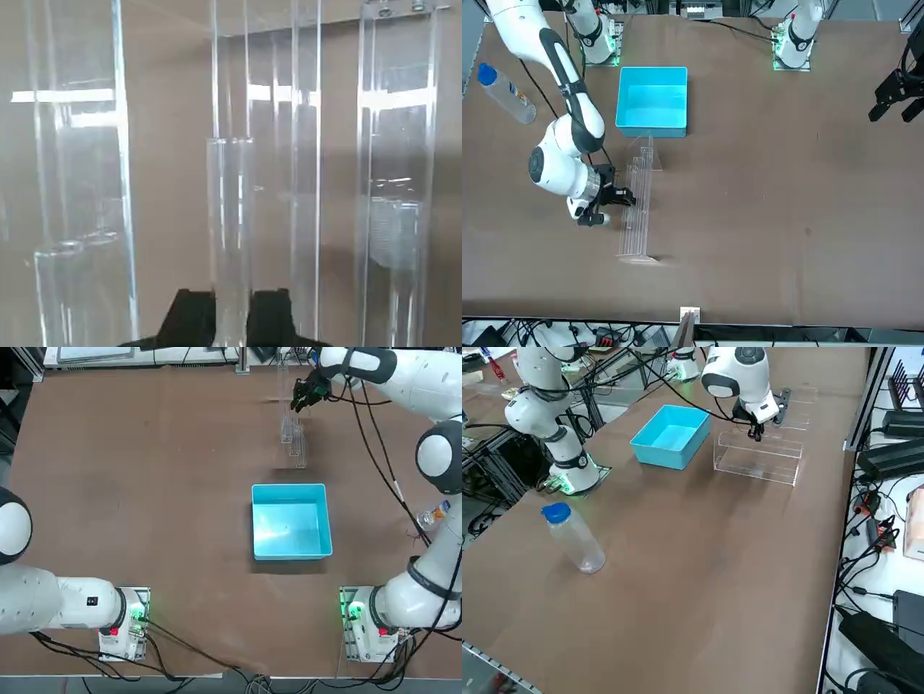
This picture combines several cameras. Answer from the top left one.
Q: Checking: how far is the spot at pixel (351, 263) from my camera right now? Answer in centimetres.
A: 27.3 cm
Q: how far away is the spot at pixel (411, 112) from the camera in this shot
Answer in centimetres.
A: 24.3 cm
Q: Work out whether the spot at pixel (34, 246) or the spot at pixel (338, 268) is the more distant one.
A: the spot at pixel (34, 246)
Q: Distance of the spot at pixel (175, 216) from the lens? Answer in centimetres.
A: 34.9 cm
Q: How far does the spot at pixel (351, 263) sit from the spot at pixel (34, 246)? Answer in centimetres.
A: 36.3 cm
